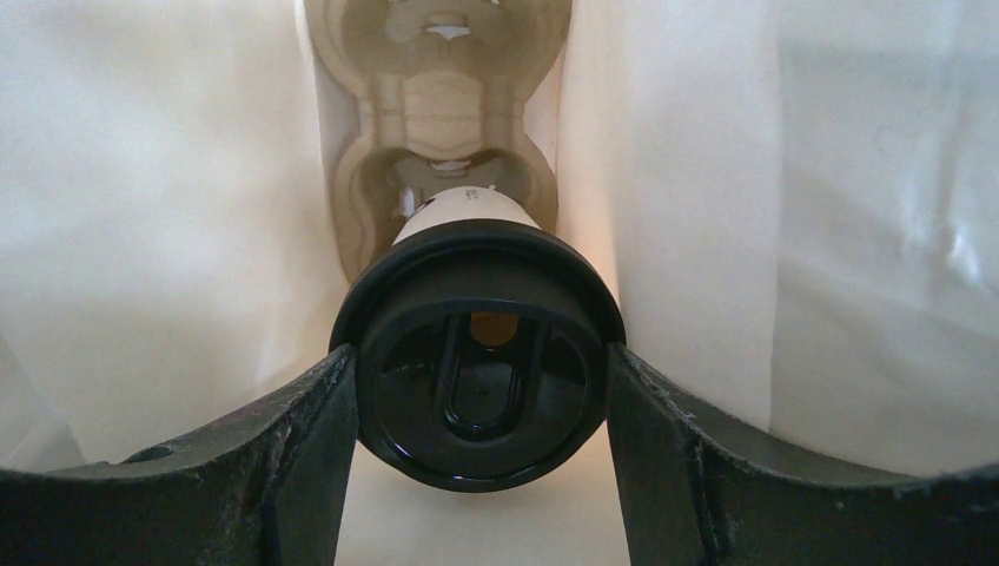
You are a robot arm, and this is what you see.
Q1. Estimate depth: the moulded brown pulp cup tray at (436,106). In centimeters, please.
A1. 22.8 cm

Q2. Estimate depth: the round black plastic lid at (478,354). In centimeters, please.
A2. 13.7 cm

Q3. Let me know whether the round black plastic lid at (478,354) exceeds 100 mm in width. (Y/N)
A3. N

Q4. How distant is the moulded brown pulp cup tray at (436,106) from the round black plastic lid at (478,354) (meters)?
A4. 0.136 m

